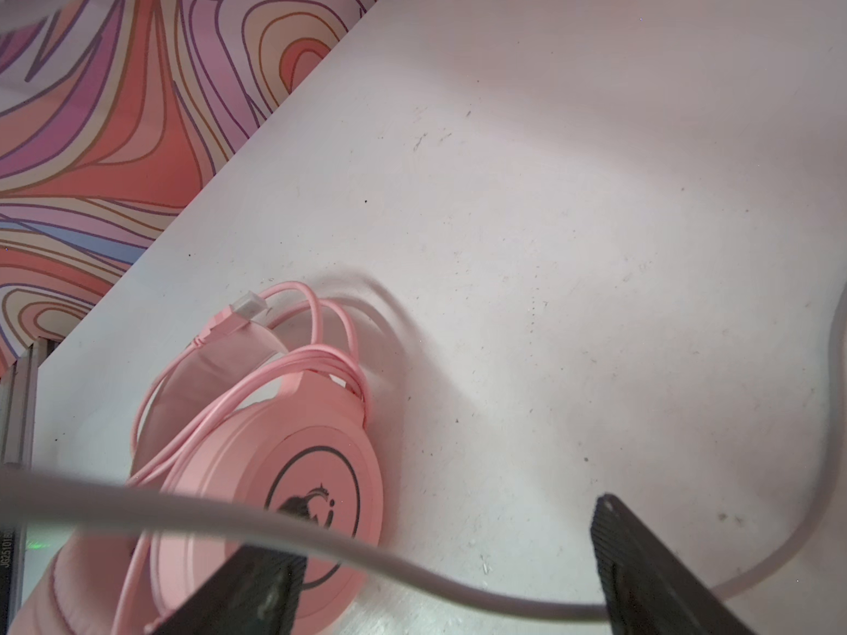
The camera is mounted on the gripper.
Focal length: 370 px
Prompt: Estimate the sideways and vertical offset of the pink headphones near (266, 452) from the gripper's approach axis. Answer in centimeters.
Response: left by 7.4, down by 3.1

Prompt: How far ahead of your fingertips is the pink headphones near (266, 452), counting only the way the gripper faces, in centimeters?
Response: 4.9

